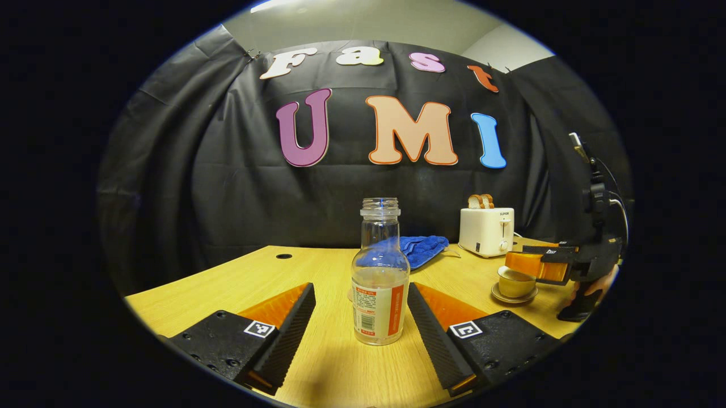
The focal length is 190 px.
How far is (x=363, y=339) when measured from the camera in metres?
0.15

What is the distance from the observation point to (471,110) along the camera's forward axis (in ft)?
1.85

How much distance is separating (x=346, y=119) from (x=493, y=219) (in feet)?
1.90

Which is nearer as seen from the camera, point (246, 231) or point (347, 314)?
point (347, 314)

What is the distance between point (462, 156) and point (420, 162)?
17.9cm

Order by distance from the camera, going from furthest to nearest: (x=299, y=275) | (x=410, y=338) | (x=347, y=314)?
(x=299, y=275) → (x=347, y=314) → (x=410, y=338)

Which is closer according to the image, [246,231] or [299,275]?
[299,275]

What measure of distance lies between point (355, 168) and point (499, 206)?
59.6 centimetres

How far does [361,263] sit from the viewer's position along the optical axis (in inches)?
5.98

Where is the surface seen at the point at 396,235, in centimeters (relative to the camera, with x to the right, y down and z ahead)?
(3.0, 2.8, 15.7)

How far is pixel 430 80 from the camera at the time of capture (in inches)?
21.67

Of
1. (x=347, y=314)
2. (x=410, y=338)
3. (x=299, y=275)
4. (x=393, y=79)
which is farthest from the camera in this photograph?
(x=393, y=79)

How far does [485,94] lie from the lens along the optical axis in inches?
22.05

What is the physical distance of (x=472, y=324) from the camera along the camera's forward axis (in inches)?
2.48

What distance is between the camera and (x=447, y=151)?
570 millimetres

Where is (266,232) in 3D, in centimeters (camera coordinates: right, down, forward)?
(-36.1, 10.3, 61.3)

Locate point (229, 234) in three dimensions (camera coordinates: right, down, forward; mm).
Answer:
(-542, 121, 589)

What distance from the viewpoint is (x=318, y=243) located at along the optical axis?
627mm

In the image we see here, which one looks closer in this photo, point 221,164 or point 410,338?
point 410,338

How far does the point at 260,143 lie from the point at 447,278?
0.78 meters

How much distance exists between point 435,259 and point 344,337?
36.9cm

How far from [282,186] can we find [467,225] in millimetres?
651

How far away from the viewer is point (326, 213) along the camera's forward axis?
0.61 m
